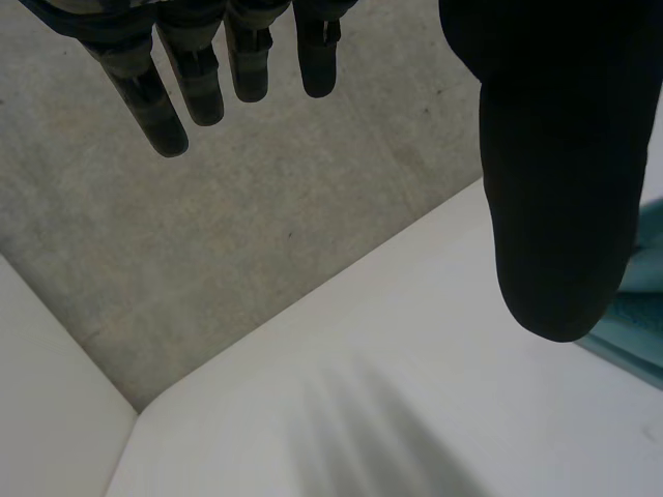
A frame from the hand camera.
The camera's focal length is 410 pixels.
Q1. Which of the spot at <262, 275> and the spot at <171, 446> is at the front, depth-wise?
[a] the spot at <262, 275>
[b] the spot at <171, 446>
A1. [b]

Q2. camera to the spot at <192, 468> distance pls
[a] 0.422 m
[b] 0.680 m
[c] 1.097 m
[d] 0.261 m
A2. [a]

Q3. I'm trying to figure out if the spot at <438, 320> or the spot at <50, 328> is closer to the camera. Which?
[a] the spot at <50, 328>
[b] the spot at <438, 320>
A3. [b]

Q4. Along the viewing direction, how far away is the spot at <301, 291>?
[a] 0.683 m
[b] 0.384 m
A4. [a]

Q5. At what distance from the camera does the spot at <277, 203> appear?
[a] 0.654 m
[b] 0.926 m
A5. [a]

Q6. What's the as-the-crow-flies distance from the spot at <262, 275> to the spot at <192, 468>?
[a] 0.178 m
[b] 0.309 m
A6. [b]

